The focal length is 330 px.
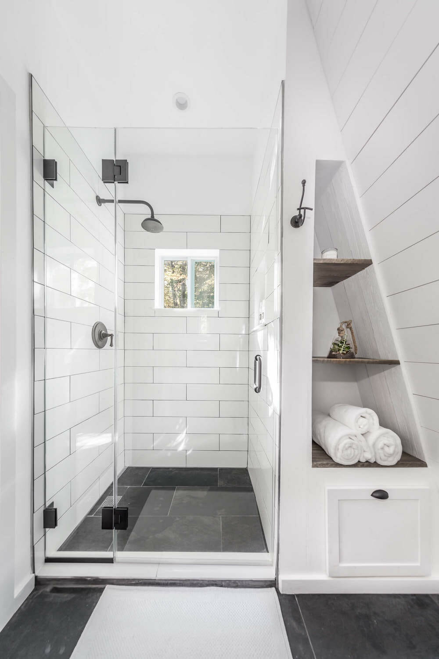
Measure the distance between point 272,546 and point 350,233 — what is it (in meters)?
1.53

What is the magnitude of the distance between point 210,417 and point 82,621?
926 mm

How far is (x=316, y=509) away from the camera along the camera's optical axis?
146 cm

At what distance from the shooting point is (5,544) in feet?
4.23

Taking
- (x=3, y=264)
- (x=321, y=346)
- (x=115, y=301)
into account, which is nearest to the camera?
(x=3, y=264)

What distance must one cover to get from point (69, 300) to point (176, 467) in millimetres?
979

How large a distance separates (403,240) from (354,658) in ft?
4.93

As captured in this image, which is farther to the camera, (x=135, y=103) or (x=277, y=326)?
(x=135, y=103)

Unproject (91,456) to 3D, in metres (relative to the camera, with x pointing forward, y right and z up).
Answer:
(1.63, -0.63, -0.63)

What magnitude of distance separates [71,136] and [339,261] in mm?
1406

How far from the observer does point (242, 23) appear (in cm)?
158

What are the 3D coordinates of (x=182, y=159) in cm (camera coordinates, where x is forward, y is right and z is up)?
(159, -18, 83)

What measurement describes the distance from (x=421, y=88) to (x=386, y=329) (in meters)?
0.91

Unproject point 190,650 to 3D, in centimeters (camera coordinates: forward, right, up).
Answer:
(116, -10, -113)

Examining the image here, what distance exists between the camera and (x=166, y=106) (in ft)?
6.72

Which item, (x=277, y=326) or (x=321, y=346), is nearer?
(x=277, y=326)

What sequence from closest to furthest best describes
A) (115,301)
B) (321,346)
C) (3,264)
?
(3,264), (115,301), (321,346)

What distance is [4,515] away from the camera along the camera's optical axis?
1.29 meters

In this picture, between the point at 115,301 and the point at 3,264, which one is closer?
the point at 3,264

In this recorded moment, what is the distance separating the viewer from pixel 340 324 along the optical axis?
1.78 meters

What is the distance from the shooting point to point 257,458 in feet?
5.40

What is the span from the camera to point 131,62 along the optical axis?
177cm

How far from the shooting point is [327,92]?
4.77 ft
